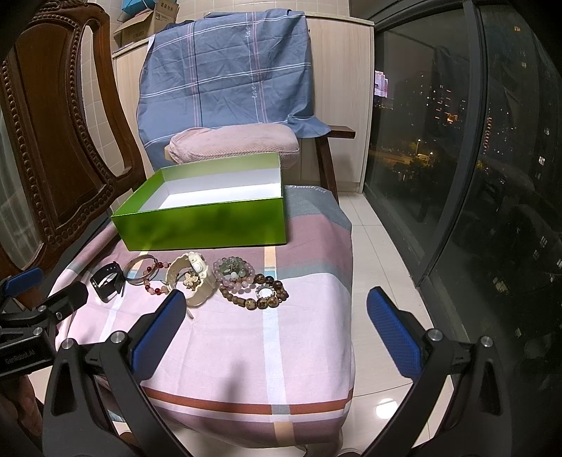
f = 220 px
Along the camera's viewing axis, point column 252, row 136 is 564 mm out.
From the viewpoint of this photo, point column 412, row 273 is 760 mm away.
From the look of it, point column 430, row 315 is 596 mm from the camera.
